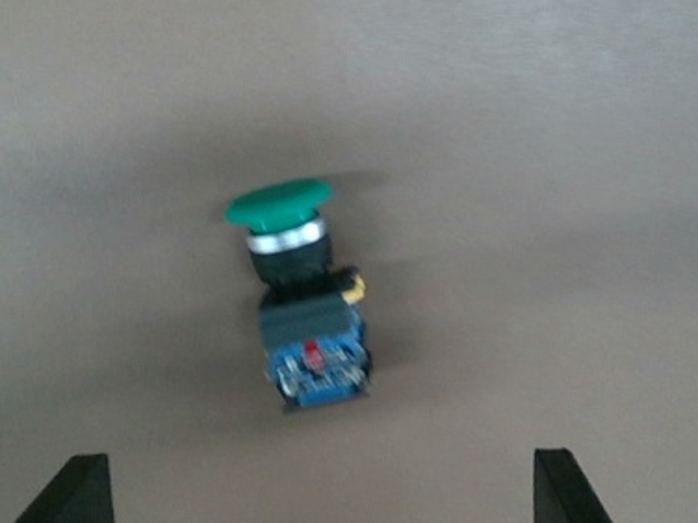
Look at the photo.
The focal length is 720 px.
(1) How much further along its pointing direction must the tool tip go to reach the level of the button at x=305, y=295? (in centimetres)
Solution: 10.3
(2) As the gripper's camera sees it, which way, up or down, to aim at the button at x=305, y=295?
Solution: up
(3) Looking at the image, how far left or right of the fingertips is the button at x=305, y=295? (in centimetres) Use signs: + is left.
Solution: 1.2
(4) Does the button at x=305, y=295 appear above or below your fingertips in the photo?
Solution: above
